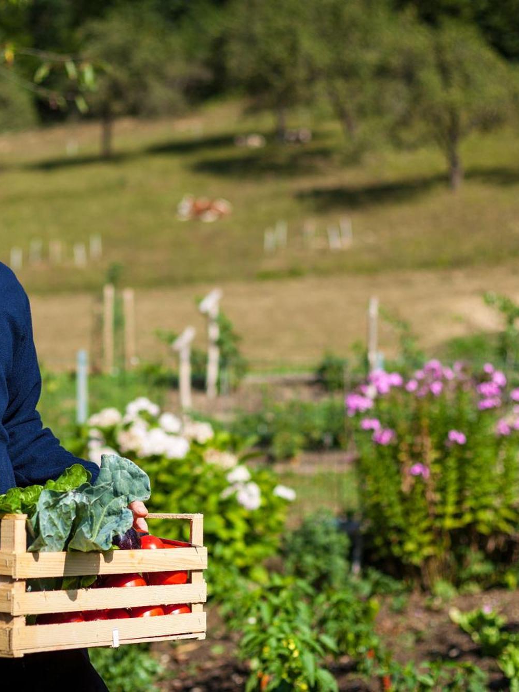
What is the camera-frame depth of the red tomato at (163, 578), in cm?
207.8
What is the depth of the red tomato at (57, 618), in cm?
190.1
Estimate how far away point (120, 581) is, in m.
2.002
